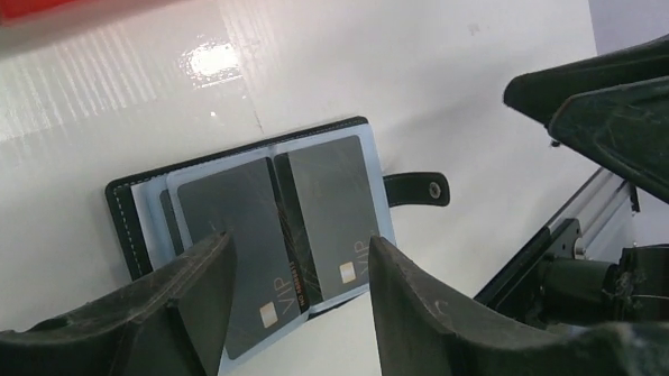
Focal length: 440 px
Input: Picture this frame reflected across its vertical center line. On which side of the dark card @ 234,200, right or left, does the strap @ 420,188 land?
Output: Left
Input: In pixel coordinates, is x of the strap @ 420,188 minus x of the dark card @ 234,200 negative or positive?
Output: Positive
